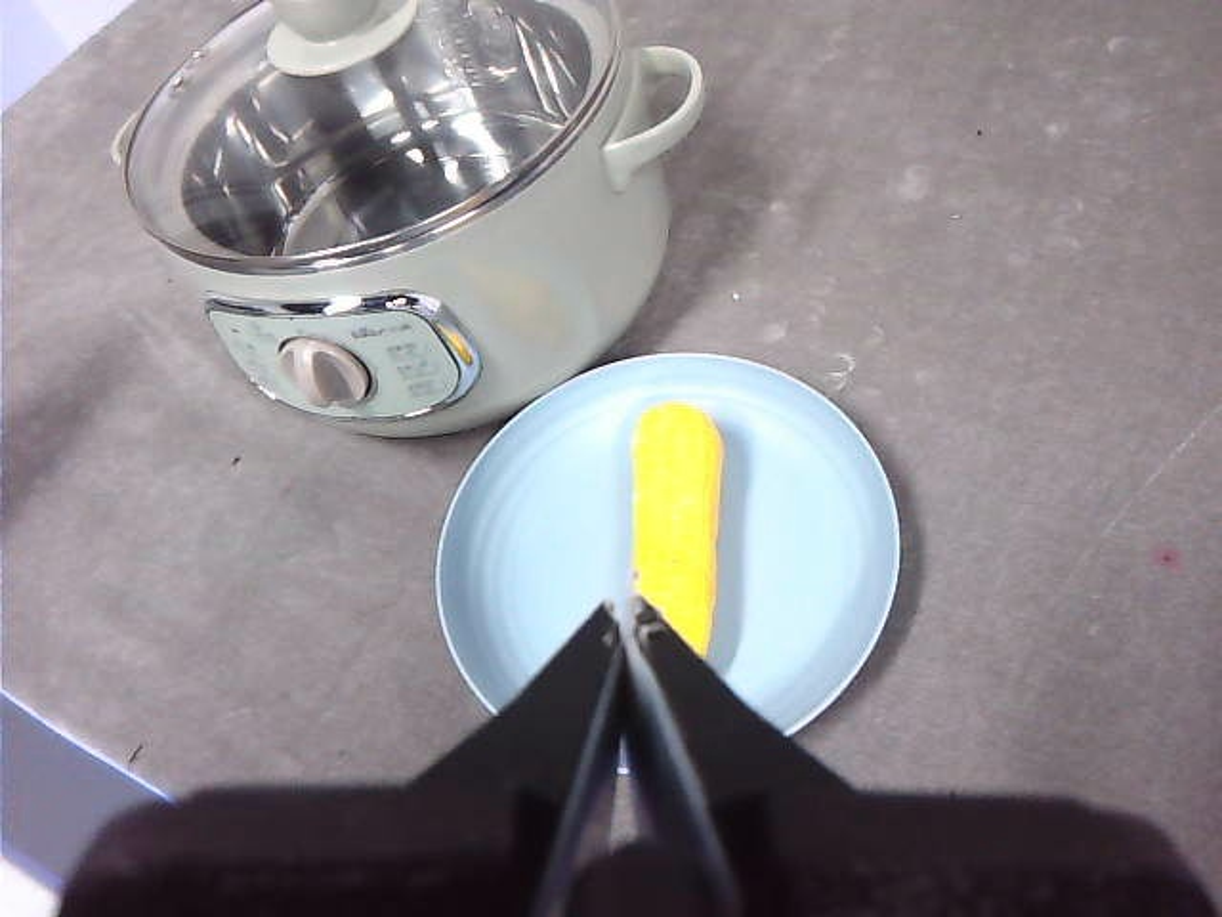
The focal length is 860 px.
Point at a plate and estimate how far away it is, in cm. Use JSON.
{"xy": [537, 533], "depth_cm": 40.4}
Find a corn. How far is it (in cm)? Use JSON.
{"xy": [676, 444], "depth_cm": 37.5}
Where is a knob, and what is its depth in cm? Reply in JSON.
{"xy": [329, 373], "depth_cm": 37.4}
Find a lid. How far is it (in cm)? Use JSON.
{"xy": [264, 170], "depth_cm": 46.7}
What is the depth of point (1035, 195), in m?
0.462
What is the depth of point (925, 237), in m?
0.462
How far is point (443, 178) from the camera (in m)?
0.517
